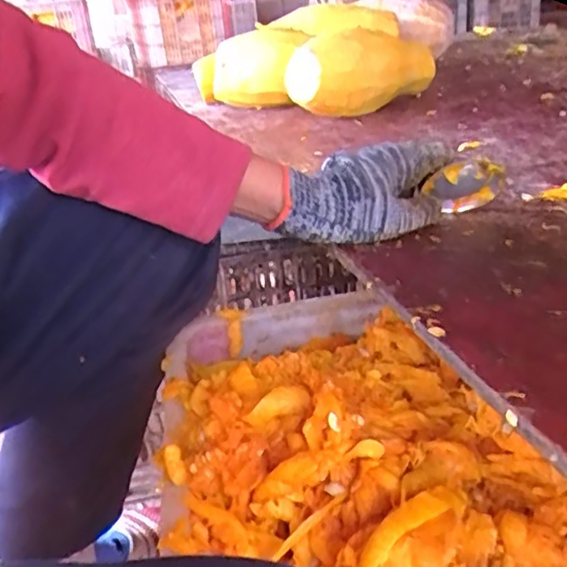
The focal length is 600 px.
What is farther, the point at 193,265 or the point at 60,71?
the point at 193,265

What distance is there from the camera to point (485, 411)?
1.220 feet

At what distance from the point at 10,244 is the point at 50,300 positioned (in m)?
0.043

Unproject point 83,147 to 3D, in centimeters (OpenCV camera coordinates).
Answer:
(-12.4, -8.4, 37.4)

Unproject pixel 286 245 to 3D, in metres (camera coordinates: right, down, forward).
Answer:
(0.003, -0.038, 0.611)

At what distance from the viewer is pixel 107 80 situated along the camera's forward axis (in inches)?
14.96

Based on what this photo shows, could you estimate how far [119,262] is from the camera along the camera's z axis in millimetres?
418

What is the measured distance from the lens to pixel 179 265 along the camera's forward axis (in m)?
0.443

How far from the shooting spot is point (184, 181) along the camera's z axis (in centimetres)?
40.0

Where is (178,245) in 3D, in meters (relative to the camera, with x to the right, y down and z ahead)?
(-0.077, -0.028, 0.442)

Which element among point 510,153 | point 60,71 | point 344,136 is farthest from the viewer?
point 344,136

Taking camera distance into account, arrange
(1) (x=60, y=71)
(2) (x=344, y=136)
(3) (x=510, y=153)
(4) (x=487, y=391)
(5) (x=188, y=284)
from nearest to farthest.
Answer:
(4) (x=487, y=391), (1) (x=60, y=71), (5) (x=188, y=284), (3) (x=510, y=153), (2) (x=344, y=136)

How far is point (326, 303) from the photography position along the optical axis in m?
0.512

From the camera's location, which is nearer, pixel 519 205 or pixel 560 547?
pixel 560 547

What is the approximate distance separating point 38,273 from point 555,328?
0.310m

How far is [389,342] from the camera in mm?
442

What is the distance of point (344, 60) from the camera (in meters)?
0.769

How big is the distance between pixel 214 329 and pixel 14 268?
0.175 m

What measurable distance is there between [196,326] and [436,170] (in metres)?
0.226

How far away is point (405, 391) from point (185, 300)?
0.173m

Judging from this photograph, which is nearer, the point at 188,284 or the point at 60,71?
the point at 60,71

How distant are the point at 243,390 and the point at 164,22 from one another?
202.8cm

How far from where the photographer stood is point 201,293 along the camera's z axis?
1.498 ft
